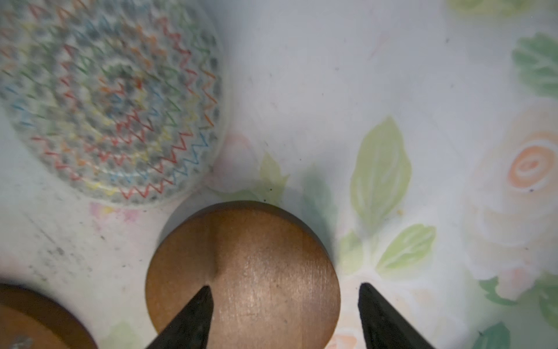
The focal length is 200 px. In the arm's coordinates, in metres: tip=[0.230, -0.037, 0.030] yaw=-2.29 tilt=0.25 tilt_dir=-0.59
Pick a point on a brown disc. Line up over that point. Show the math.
Brown disc: pixel (257, 250)
Where the gripper would land: (282, 280)
Gap right in the picture ~ -0.012 m
Gap up in the picture ~ 0.016 m
Picture right, in the arm's axes = (cos(yaw), sin(yaw)) = (cos(-2.29), sin(-2.29)) = (-0.659, -0.752)
Picture up, in the arm's axes = (-sin(yaw), cos(yaw)) = (0.752, -0.659)
Move = gap right * picture right + gap up * picture up = -0.012 * (-0.659, -0.752) + 0.016 * (0.752, -0.659) = (0.020, -0.002) m
Target = tip + move = (0.230, -0.037) + (0.020, -0.002) = (0.250, -0.039) m
Length of the move = sqrt(0.020**2 + (-0.002)**2) = 0.02010 m
Lined up before moving (within 0.02 m)? 0.02010 >= 0.02, so no
